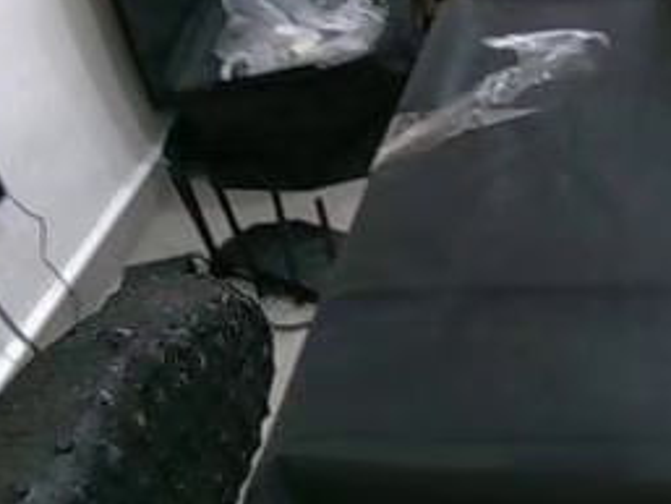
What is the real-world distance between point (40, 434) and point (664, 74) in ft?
1.073

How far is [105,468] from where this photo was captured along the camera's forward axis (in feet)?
0.238

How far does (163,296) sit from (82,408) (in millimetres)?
21

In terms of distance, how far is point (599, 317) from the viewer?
277 millimetres

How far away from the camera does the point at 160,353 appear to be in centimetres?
8.4

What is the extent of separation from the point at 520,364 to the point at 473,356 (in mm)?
13

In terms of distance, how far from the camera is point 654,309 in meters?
0.275

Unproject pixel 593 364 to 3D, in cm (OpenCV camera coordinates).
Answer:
(6.6, 2.9, 26.5)

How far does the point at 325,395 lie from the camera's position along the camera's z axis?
0.936ft

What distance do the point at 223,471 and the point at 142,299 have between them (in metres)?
0.016

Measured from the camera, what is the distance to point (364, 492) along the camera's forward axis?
26.3 cm

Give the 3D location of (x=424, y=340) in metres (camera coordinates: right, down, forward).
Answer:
(0.025, 0.024, 0.288)

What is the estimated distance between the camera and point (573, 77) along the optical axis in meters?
0.368

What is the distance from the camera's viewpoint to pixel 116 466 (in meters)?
0.073

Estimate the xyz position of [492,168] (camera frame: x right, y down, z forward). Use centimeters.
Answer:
(5.1, -2.7, 33.9)

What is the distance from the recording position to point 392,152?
0.367 m

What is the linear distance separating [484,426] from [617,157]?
0.113 meters

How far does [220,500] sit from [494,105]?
292mm
